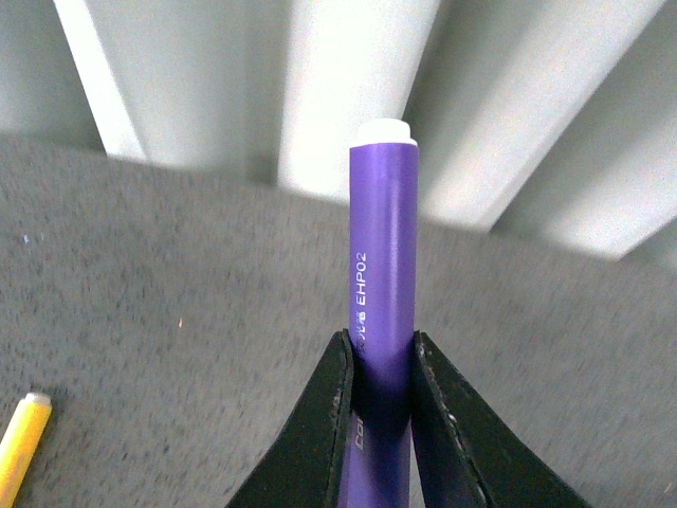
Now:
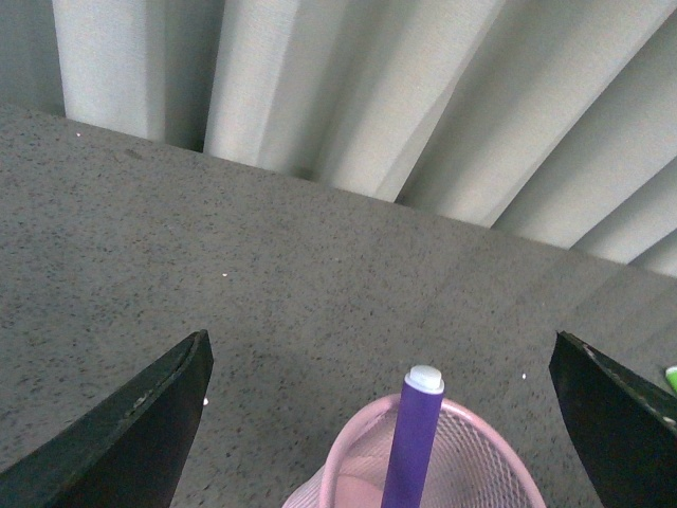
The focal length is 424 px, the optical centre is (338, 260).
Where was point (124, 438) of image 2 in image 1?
on the gripper
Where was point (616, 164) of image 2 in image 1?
out of view
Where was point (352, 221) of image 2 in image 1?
[576, 291]
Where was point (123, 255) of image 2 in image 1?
hidden
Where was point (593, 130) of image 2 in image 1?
out of view
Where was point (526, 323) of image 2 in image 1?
out of view
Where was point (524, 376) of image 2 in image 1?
out of view
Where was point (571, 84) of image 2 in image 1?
out of view
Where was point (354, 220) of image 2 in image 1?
[578, 289]
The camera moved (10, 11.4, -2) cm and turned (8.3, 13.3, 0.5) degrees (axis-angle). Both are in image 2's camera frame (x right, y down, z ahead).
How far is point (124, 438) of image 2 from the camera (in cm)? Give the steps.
Same point in image 1: it moves with the camera, so can't triangulate
Depth by eye: about 6.6 cm
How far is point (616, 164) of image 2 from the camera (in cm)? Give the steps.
Same point in image 1: out of view, so can't triangulate
Depth by eye: about 42.2 cm
